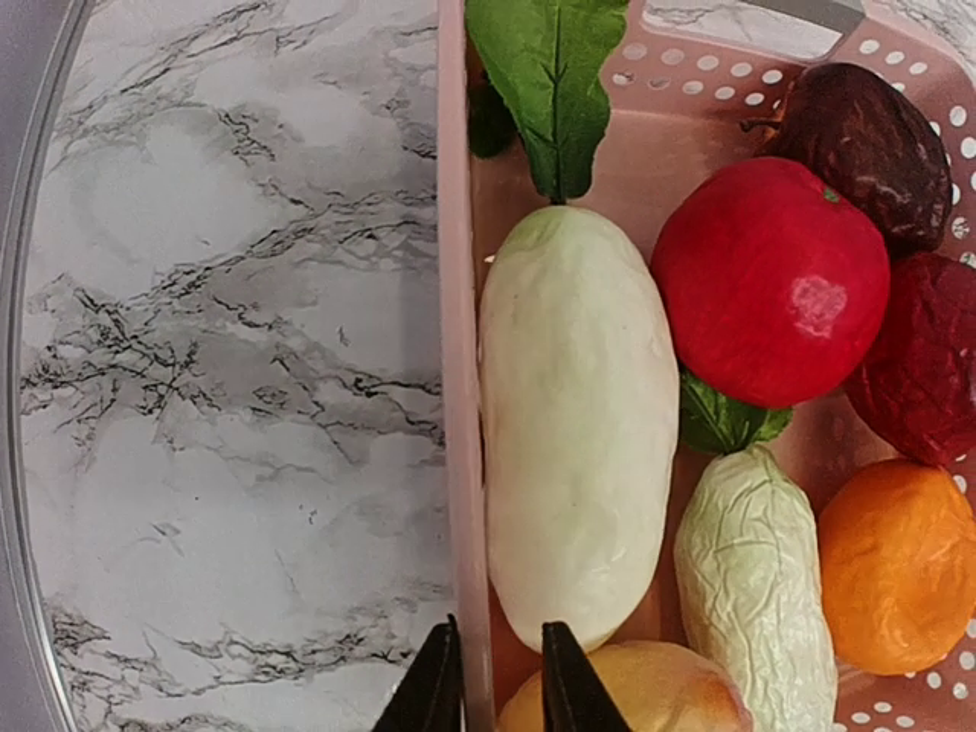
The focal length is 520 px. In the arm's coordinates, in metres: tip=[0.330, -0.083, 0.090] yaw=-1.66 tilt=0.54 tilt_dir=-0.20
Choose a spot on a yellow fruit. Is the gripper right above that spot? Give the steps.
Yellow fruit: pixel (895, 532)
Where the gripper would land: (495, 595)
Gap right in the picture ≈ 0.130 m
Gap up in the picture ≈ 0.003 m
Picture right, in the arm's axes = (cos(yaw), sin(yaw)) = (cos(-1.66), sin(-1.66)) = (-0.089, -0.996)
Picture up, in the arm's axes = (-sin(yaw), cos(yaw)) = (0.996, -0.089)
Move = gap right × picture right + gap up × picture up = 0.130 × (-0.089, -0.996) + 0.003 × (0.996, -0.089) = (-0.009, -0.130) m
Target = tip + move = (0.330, -0.083) + (-0.009, -0.130) = (0.321, -0.213) m
Length of the move = √((-0.009)² + (-0.130)²) = 0.130 m
Lined up (within 0.02 m)? 0.130 ≥ 0.02, so no
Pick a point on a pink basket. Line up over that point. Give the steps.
Pink basket: pixel (682, 90)
Where the gripper would land: (495, 595)
Gap right in the picture ≈ 0.079 m
Gap up in the picture ≈ 0.172 m
Picture right, in the arm's axes = (cos(yaw), sin(yaw)) = (cos(-1.66), sin(-1.66)) = (-0.089, -0.996)
Picture up, in the arm's axes = (-sin(yaw), cos(yaw)) = (0.996, -0.089)
Move = gap right × picture right + gap up × picture up = 0.079 × (-0.089, -0.996) + 0.172 × (0.996, -0.089) = (0.164, -0.094) m
Target = tip + move = (0.330, -0.083) + (0.164, -0.094) = (0.494, -0.177) m
Length of the move = √(0.164² + (-0.094)²) = 0.189 m
Lined up before moving (within 0.02 m)? 0.189 ≥ 0.02, so no
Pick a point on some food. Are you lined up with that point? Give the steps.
Food: pixel (770, 267)
Where the gripper would land: (495, 595)
Gap right in the picture ≈ 0.072 m
Gap up in the picture ≈ 0.081 m
Picture right, in the arm's axes = (cos(yaw), sin(yaw)) = (cos(-1.66), sin(-1.66)) = (-0.089, -0.996)
Picture up, in the arm's axes = (-sin(yaw), cos(yaw)) = (0.996, -0.089)
Move = gap right × picture right + gap up × picture up = 0.072 × (-0.089, -0.996) + 0.081 × (0.996, -0.089) = (0.074, -0.079) m
Target = tip + move = (0.330, -0.083) + (0.074, -0.079) = (0.404, -0.162) m
Length of the move = √(0.074² + (-0.079)²) = 0.108 m
Lined up (within 0.02 m)? 0.108 ≥ 0.02, so no
